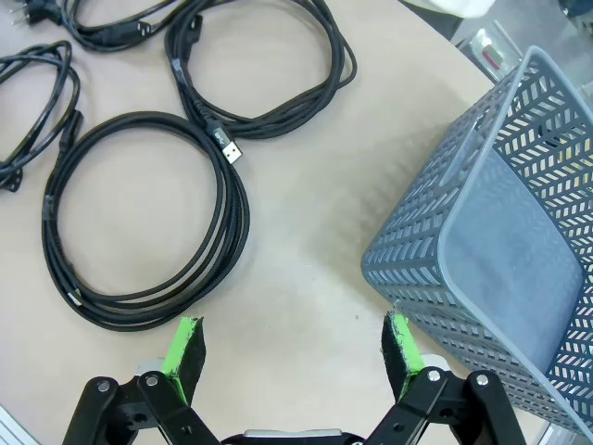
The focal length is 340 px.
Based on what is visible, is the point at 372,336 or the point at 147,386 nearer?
the point at 147,386

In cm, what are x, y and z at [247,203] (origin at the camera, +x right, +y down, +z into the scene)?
(-3.6, -1.9, 24.2)

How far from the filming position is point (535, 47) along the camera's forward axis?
182 mm

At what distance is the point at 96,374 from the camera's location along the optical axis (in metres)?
0.21

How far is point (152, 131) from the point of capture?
0.25 metres

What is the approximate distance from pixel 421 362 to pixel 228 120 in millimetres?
224

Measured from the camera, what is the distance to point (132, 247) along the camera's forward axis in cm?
23.3

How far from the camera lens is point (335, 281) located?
10.22 inches

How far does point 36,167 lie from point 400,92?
1.127 feet

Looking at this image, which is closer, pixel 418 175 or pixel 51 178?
pixel 51 178

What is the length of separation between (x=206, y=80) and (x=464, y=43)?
1119 mm

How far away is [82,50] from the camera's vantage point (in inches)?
9.54

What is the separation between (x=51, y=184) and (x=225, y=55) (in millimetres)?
186

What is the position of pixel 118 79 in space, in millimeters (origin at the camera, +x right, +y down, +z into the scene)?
(-158, -134, 247)

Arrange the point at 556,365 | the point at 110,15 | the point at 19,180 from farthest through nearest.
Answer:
the point at 556,365, the point at 110,15, the point at 19,180

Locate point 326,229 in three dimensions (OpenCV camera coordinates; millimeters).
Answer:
(24, 0, 264)

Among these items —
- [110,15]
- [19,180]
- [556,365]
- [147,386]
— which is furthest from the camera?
[556,365]

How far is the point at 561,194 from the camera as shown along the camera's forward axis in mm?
277

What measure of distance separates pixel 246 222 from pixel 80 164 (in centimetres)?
15.1

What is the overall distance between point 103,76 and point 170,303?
0.688 ft

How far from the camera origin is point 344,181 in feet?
0.89

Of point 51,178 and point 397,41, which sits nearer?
point 51,178

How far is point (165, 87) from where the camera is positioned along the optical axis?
0.833 feet
